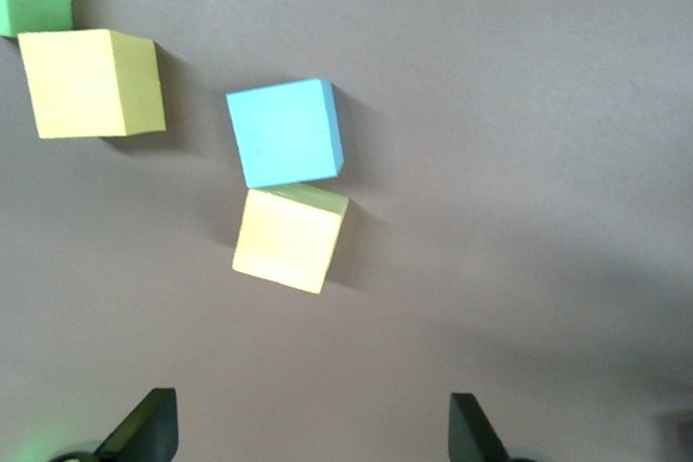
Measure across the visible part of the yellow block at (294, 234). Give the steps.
Physical size ≈ 6.4 cm
Edges: (242, 219), (335, 246)
Apparent size = √((335 - 242)² + (246 - 219)²) = 97 px
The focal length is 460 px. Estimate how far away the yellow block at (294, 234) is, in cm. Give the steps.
Depth = focal length × physical size / apparent size = 460 × 6.4 / 97 = 30.4 cm
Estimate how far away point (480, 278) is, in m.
0.366
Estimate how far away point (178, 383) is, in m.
0.422
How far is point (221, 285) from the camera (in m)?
0.388
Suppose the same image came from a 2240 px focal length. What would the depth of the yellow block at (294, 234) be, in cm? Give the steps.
Depth = focal length × physical size / apparent size = 2240 × 6.4 / 97 = 147.8 cm
